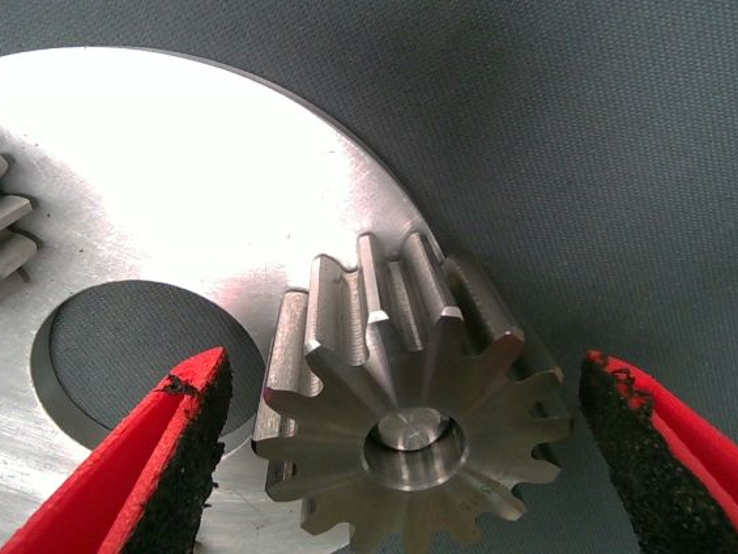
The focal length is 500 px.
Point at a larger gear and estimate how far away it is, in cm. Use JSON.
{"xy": [404, 422], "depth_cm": 8.6}
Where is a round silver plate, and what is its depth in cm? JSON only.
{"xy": [169, 169], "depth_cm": 9.3}
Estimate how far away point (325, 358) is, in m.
0.074
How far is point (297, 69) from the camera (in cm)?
9.4
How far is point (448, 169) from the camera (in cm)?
10.4
